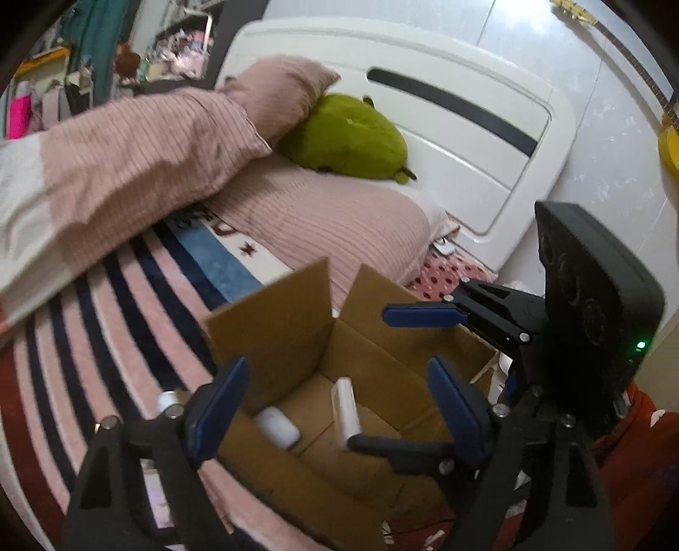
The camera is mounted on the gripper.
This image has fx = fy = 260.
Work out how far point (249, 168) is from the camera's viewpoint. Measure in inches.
Maybe 21.1 inches.
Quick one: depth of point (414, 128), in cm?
It's roughly 61.2 centimeters from the lens.
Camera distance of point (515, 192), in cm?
Estimated at 52.7 centimeters.
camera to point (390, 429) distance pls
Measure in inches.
11.7 inches.
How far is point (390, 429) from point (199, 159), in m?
Roughly 0.540 meters in a straight line.
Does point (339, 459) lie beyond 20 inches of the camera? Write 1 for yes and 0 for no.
0
